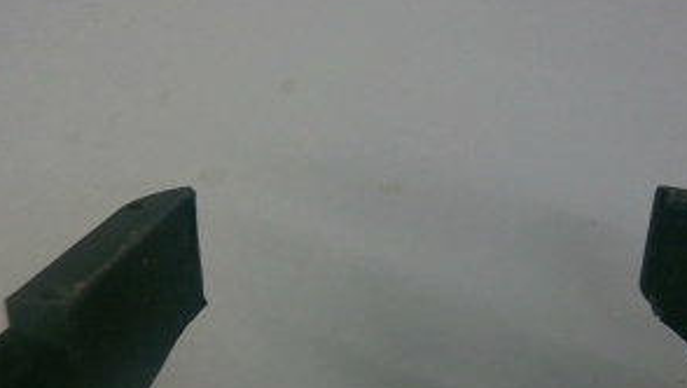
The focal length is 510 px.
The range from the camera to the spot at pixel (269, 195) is 6in.
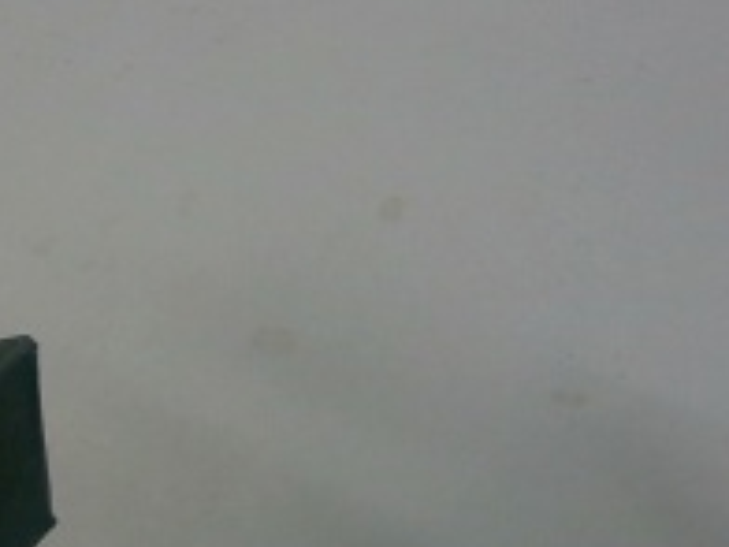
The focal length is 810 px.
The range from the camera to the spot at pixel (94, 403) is 6in.
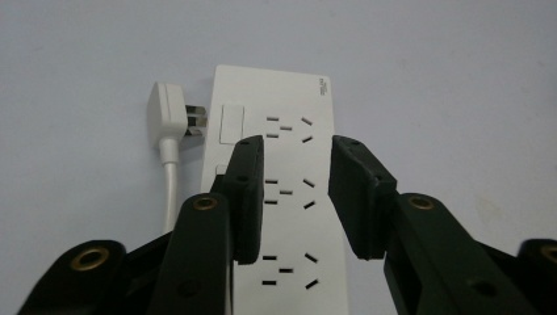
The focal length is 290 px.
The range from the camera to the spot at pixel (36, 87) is 8in.
